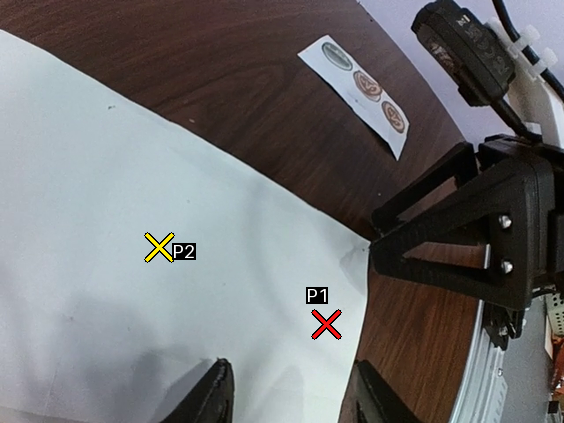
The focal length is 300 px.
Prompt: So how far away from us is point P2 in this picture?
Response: 10.7 cm.

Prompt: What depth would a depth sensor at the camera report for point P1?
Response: It's roughly 14.0 cm from the lens.

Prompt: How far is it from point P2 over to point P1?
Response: I'd say 8.7 cm.

